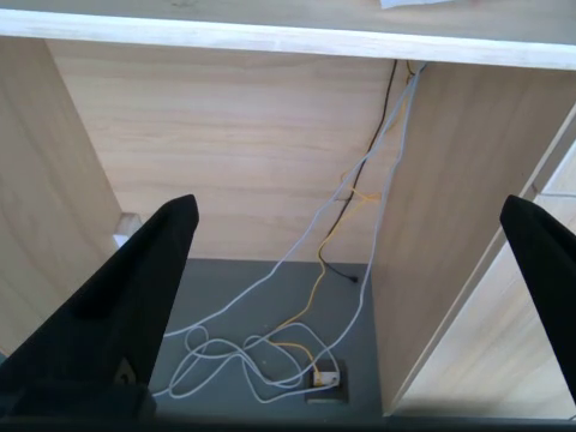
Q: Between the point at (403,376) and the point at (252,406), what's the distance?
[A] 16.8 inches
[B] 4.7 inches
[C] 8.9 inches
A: A
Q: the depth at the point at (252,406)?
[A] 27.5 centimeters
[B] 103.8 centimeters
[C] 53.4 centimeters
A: B
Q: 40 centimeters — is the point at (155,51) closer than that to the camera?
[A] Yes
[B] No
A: B
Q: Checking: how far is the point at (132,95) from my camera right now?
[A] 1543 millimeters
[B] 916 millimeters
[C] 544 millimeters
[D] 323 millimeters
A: B
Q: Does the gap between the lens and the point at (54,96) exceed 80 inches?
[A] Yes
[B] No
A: B
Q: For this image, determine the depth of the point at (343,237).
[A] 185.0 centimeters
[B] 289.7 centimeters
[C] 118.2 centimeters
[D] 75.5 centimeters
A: C
